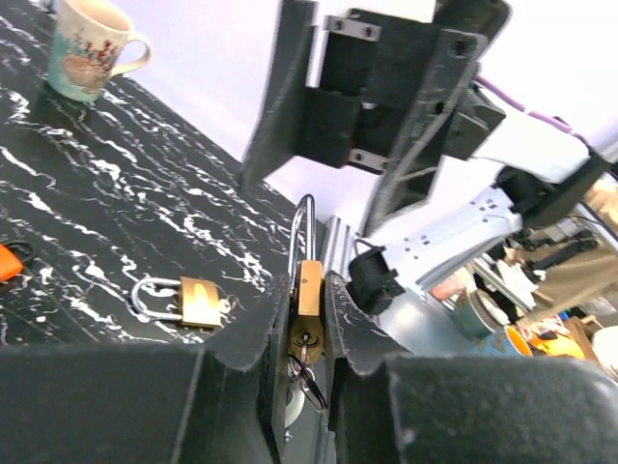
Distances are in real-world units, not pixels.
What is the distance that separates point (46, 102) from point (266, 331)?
0.64 meters

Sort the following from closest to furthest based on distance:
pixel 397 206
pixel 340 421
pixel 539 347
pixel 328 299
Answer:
pixel 340 421, pixel 328 299, pixel 397 206, pixel 539 347

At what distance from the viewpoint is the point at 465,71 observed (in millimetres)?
201

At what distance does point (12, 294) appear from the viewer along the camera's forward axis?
14.39 inches

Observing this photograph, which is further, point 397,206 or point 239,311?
point 239,311

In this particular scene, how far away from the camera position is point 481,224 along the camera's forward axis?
21.18 inches

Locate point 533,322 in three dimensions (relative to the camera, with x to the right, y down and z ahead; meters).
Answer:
(0.917, 0.357, 1.534)

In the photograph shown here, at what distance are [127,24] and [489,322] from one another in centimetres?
93.4

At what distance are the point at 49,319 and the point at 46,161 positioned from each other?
231mm

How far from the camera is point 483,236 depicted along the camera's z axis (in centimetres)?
54.4

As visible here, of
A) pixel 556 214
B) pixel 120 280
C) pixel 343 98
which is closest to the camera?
pixel 343 98

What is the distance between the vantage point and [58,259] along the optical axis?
41.7 centimetres

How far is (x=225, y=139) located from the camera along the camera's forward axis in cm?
80.7

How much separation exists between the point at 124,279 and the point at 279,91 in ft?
1.11

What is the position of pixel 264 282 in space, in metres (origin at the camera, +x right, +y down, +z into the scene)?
(-0.075, 0.076, 0.608)

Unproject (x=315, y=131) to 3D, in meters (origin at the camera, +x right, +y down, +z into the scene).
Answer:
(0.003, -0.074, 0.268)

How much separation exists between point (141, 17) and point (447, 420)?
0.90 metres

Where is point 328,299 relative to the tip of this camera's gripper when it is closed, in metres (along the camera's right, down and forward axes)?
(0.007, 0.000, -0.036)

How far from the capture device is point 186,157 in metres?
0.69

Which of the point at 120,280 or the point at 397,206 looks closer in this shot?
the point at 397,206

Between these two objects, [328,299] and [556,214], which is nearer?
[328,299]

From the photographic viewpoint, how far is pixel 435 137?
23.0cm

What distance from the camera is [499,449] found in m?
0.03

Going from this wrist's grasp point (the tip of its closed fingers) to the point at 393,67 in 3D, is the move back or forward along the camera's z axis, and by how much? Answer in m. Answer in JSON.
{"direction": "forward", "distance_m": 0.080}

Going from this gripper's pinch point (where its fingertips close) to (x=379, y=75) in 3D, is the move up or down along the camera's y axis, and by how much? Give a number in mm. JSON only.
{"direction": "up", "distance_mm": 119}

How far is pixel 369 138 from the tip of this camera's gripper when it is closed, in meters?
0.16

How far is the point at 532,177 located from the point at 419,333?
0.44m
